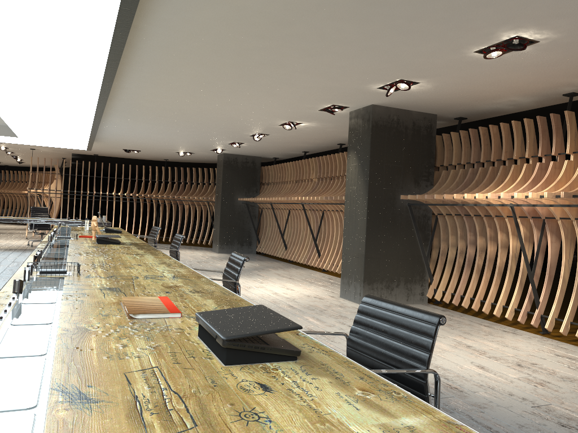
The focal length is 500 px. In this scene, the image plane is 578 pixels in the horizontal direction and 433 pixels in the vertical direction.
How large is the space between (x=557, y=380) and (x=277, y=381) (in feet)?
11.5

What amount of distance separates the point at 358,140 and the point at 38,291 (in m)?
5.42

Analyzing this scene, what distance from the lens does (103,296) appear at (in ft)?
8.13

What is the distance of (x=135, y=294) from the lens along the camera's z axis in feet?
8.44

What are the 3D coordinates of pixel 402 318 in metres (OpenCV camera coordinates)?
(0.46, 0.44, 2.01)

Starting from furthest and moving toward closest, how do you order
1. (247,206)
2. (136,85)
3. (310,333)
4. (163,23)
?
(247,206)
(136,85)
(163,23)
(310,333)

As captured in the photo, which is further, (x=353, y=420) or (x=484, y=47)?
(x=484, y=47)

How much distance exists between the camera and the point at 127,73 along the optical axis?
19.5 feet

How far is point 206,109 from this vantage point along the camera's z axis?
25.9 feet

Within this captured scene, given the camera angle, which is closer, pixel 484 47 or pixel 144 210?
pixel 484 47

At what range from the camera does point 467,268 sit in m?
6.87

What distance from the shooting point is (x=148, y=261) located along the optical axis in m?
4.10

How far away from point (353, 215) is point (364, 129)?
122cm

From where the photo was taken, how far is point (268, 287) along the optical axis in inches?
317

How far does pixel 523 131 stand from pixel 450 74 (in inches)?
173

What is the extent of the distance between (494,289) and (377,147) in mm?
2403

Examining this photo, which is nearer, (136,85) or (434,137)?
(136,85)

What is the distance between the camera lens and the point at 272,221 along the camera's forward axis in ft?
45.3

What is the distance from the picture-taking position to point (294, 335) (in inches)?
74.5

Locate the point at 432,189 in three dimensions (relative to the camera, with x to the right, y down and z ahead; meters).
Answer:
(2.10, -0.27, 7.31)

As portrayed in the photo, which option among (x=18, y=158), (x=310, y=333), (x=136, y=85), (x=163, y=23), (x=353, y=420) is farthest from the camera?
(x=18, y=158)

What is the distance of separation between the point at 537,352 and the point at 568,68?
2784 mm

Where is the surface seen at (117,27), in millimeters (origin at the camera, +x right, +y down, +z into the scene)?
(-1284, -1355, 3752)
